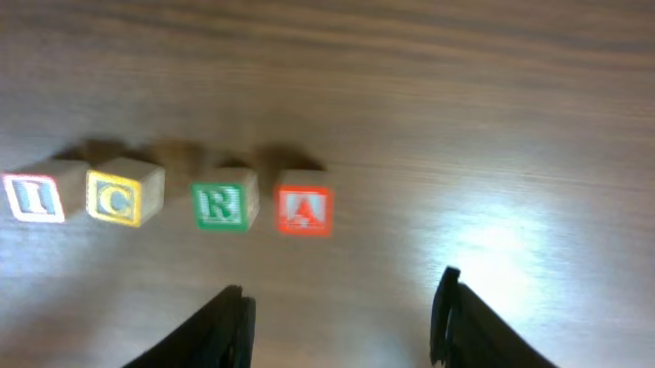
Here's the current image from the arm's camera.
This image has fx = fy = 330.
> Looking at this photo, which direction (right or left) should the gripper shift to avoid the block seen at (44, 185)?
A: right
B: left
A
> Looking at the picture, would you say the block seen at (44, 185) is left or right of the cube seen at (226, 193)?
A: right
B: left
B
